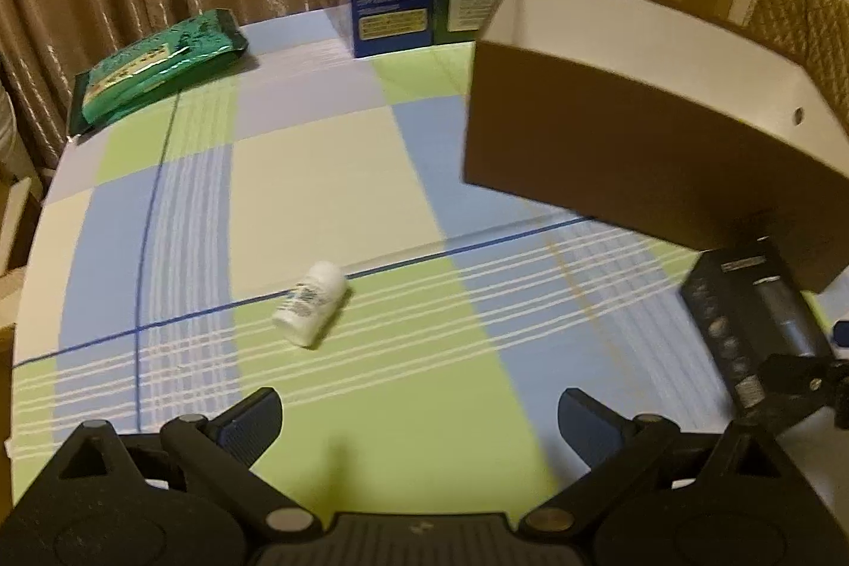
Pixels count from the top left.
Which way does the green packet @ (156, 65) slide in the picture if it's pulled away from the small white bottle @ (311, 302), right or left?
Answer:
left
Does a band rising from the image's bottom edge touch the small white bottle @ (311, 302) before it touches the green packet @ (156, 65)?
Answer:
yes
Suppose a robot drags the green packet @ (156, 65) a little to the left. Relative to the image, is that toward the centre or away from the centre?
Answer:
away from the centre
